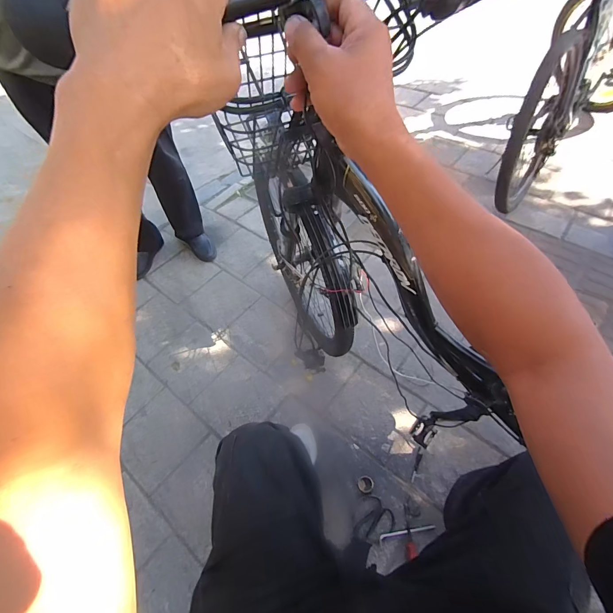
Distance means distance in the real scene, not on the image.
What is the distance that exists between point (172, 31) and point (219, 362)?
1.048m

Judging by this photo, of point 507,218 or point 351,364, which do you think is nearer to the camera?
point 351,364

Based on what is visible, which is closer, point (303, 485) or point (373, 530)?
point (303, 485)

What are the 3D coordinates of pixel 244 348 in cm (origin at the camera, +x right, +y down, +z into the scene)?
(-21.7, 14.9, 117.8)

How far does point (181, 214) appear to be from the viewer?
129.4 centimetres

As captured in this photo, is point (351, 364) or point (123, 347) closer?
point (123, 347)

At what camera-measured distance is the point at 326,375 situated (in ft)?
3.657

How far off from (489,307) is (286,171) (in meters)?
0.554

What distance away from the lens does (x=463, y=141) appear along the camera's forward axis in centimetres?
180.1

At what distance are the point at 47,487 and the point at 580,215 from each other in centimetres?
200.6

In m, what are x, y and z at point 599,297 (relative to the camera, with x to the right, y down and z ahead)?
(1.173, -0.036, 1.339)

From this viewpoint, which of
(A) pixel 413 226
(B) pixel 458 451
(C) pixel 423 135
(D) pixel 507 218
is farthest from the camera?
(C) pixel 423 135

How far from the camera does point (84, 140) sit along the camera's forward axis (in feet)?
0.633

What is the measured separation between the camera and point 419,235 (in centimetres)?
29.6

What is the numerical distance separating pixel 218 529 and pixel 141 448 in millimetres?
638

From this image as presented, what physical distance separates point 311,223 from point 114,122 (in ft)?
1.669

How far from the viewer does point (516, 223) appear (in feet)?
4.780

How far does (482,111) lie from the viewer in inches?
76.16

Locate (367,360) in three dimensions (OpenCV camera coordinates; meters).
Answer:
(0.210, 0.187, 1.153)

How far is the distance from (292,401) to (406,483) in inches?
16.37

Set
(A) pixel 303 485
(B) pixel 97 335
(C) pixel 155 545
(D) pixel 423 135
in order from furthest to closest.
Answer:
(D) pixel 423 135 → (C) pixel 155 545 → (A) pixel 303 485 → (B) pixel 97 335

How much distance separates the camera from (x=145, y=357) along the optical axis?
1163 mm

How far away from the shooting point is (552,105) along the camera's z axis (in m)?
1.444
